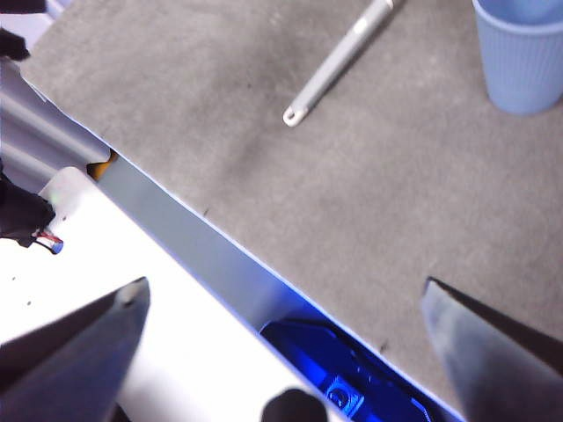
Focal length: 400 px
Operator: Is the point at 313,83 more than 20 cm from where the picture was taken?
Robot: yes
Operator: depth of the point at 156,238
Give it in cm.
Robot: 43.5 cm
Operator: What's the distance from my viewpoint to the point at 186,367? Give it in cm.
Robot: 36.0 cm
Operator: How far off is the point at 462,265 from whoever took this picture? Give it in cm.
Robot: 30.3 cm
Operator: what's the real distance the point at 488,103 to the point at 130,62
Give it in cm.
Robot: 47.4 cm
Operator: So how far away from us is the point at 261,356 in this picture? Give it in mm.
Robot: 340 mm
